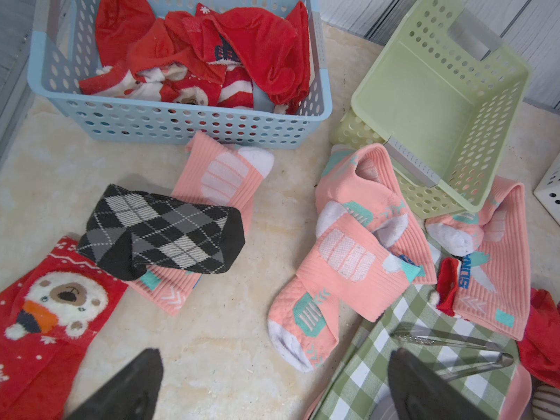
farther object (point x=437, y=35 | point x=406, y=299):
Point x=437, y=35
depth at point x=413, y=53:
44.6 cm
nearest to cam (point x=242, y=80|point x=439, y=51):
Point x=242, y=80
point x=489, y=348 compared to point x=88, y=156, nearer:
Point x=88, y=156
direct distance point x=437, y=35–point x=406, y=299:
40.3 cm
